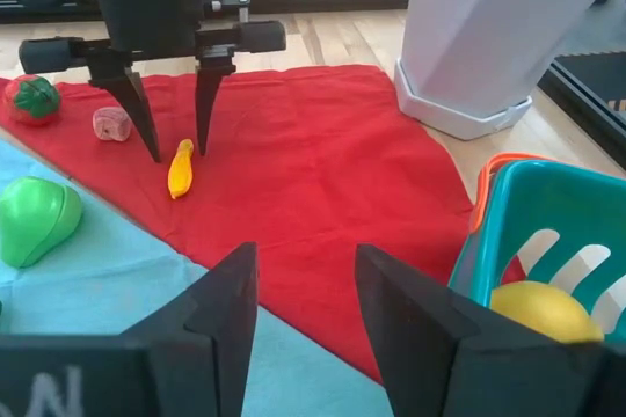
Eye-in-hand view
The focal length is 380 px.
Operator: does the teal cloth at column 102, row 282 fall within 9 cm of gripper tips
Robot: No.
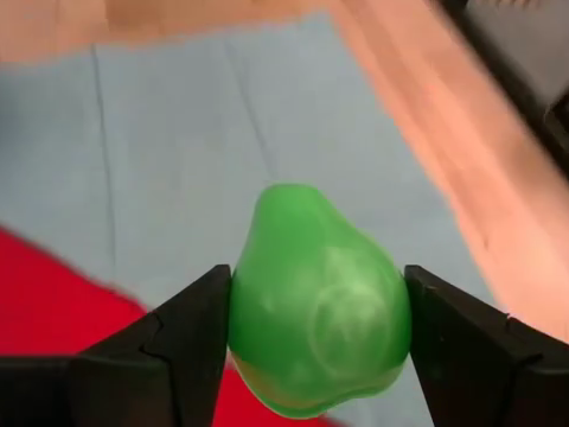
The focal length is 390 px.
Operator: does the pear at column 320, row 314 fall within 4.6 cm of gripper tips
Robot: Yes.
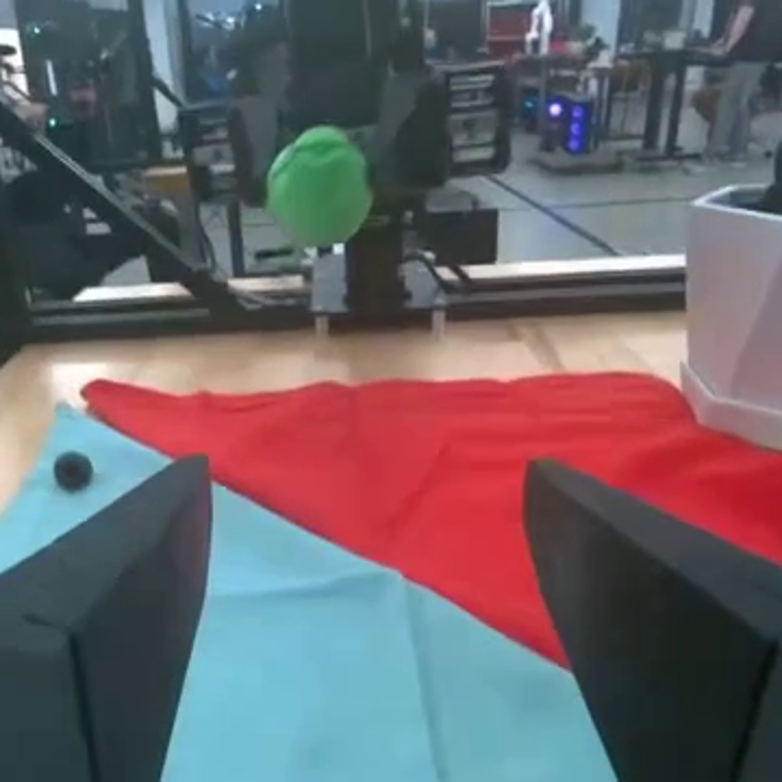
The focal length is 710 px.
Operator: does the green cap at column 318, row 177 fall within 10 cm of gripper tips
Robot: No.
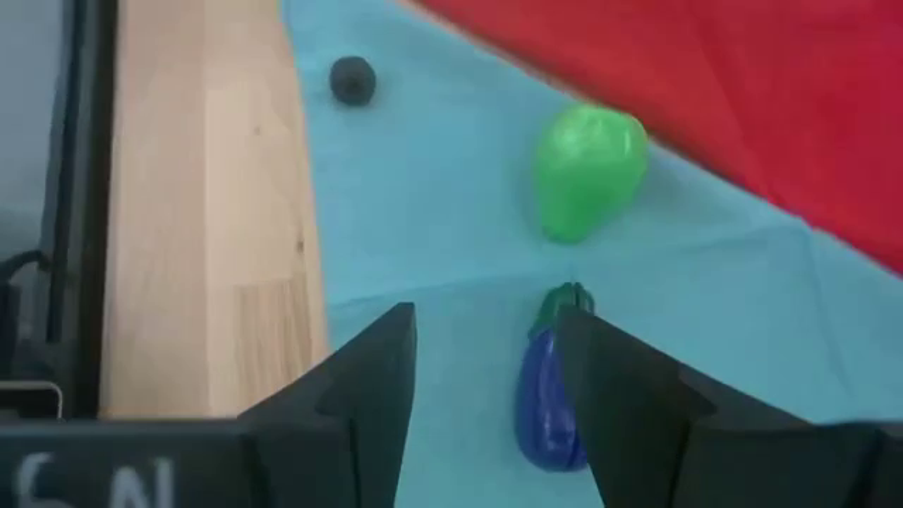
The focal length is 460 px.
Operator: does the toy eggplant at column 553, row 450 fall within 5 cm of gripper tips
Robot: No.
